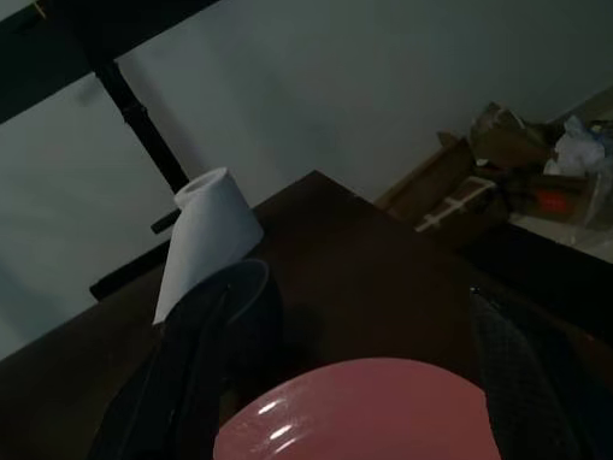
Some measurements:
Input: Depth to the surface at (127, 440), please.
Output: About 6.7 cm.
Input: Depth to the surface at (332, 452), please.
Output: About 25.2 cm.
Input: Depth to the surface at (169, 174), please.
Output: About 133.2 cm.
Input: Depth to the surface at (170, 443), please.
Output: About 6.8 cm.
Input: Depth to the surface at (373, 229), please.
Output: About 46.9 cm.
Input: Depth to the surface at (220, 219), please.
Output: About 53.9 cm.
